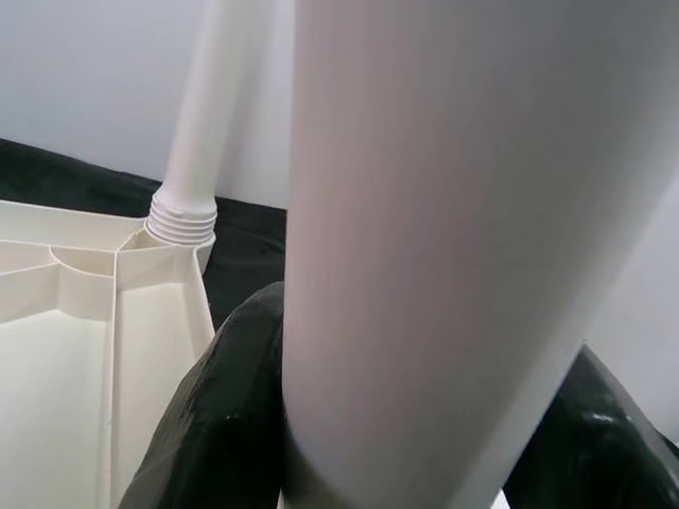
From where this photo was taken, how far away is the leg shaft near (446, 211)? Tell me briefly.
Close to 2.0 inches.

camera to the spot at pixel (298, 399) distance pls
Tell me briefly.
Approximately 2.2 inches.

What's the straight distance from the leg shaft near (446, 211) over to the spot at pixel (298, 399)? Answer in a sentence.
I get 1.2 inches.

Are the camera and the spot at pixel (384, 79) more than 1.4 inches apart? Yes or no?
Yes.

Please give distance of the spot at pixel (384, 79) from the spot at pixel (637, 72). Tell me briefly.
1.0 inches or so.

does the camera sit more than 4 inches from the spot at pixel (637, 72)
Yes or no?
No.

